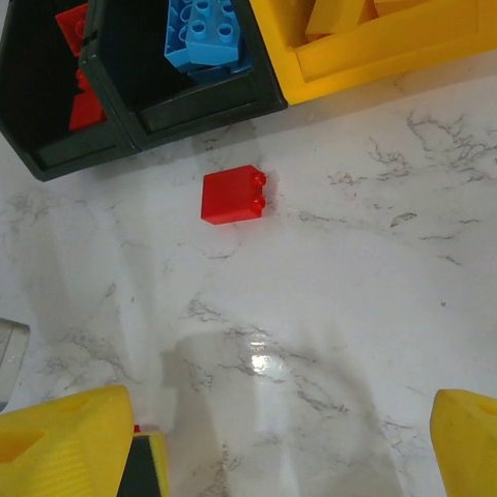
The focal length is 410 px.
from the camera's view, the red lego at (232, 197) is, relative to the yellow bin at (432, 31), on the left.
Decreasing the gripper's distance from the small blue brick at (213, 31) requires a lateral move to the left.
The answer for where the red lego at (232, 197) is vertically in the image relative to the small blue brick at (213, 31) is down.
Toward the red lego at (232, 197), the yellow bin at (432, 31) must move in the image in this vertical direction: down.
